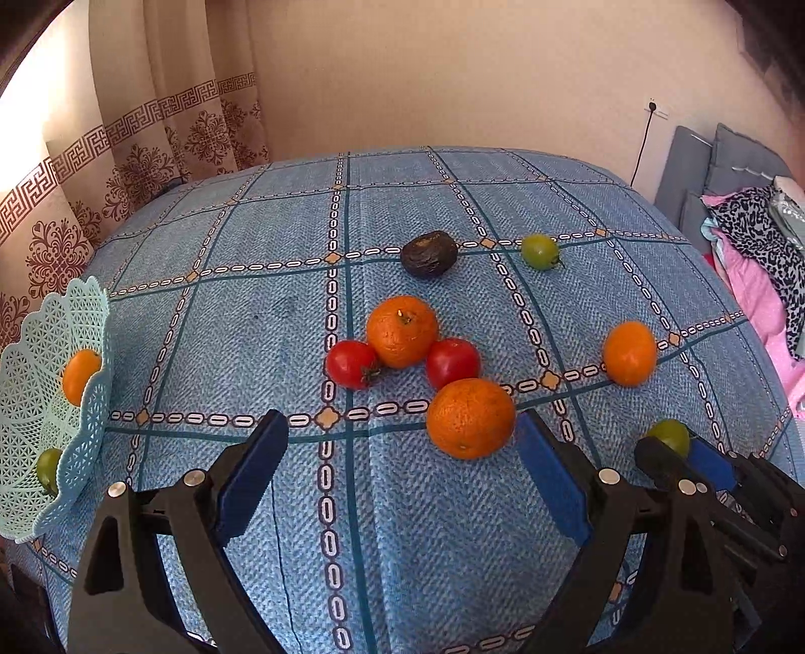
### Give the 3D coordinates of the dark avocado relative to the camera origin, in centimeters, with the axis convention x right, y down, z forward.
(2.1, -5.0, 19.8)

